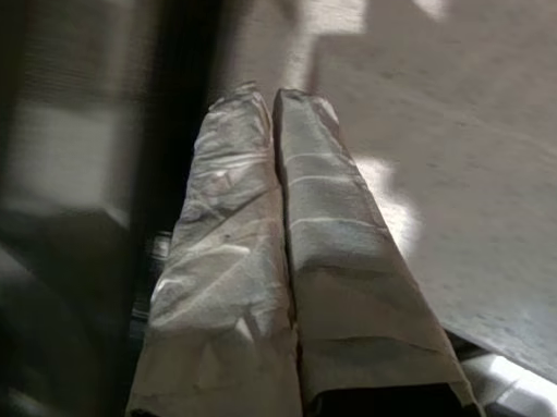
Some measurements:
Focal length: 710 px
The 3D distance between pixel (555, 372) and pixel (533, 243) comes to 6.5 centimetres.
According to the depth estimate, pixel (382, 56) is 35.7 centimetres from the camera.
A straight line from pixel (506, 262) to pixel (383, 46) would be 12.4 centimetres long.
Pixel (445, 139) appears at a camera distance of 36.1 centimetres.
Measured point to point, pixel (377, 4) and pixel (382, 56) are 2.6 centimetres apart.
